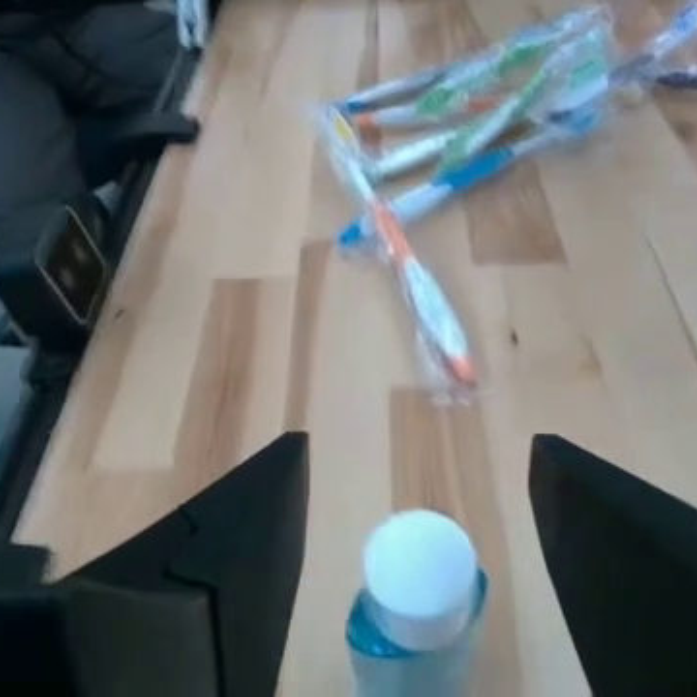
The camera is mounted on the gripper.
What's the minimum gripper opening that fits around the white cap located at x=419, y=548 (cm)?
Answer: 2.1 centimetres
